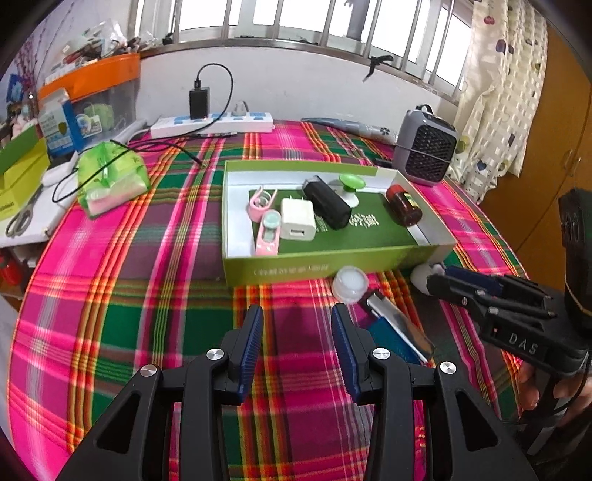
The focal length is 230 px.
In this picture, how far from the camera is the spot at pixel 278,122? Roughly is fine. It's roughly 47 cm from the lens.
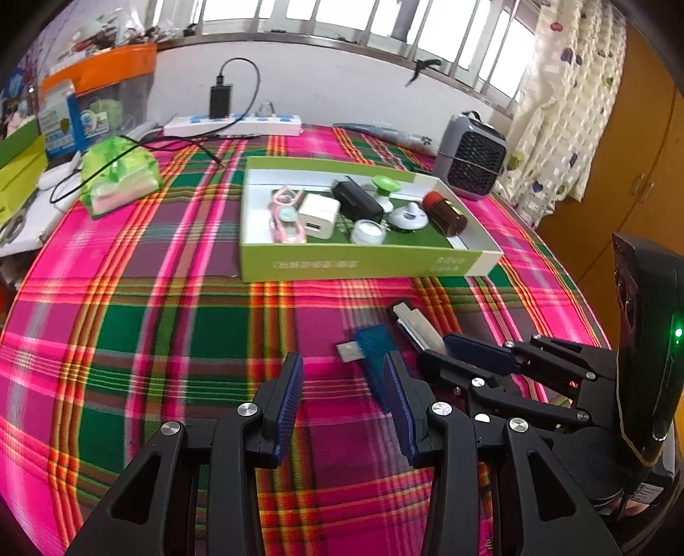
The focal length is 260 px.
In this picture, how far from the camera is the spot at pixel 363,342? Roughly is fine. It's roughly 16 cm from the lens.
